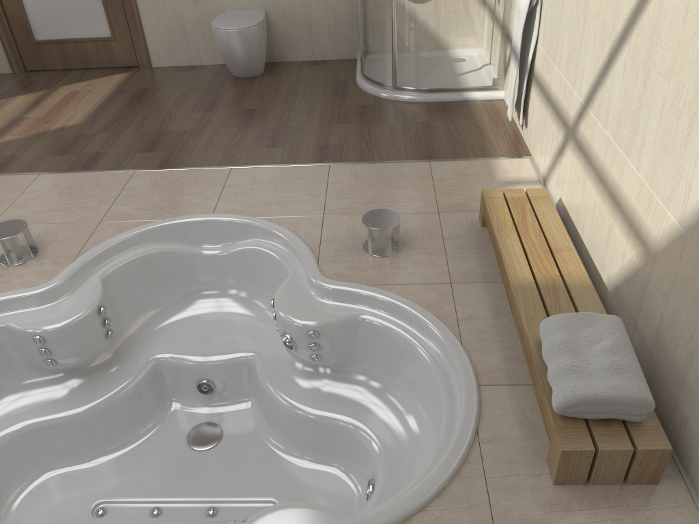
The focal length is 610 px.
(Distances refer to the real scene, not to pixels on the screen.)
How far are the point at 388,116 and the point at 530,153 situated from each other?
35.0 inches

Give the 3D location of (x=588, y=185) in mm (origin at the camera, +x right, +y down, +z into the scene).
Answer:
(872, -281, 2213)

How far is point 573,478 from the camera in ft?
4.94

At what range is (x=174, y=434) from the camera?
2.52 m

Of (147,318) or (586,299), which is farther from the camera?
(147,318)

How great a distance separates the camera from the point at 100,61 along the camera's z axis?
14.8 feet

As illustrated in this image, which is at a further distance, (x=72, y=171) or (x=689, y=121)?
(x=72, y=171)

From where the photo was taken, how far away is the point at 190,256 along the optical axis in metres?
2.68

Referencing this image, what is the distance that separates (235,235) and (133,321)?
58 cm

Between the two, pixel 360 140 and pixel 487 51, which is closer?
pixel 360 140

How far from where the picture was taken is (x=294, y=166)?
3.05 meters

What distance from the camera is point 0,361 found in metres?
2.31

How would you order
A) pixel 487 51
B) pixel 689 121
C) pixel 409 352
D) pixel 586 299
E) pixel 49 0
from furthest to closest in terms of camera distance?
pixel 49 0 → pixel 487 51 → pixel 409 352 → pixel 586 299 → pixel 689 121

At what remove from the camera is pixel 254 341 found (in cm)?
259

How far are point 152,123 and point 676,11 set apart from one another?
9.49ft

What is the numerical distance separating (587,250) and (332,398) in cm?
110

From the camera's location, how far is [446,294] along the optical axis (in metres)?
2.16

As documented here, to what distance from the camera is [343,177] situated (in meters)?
2.92

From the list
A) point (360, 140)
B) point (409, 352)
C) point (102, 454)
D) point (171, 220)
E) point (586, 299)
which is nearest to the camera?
point (586, 299)

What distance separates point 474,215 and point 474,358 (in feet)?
2.82

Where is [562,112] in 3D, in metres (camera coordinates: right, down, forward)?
(0.88, -0.62, 2.50)

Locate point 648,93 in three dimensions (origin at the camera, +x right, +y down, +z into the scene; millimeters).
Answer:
(841, -473, 1700)

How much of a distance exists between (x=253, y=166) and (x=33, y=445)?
1575mm
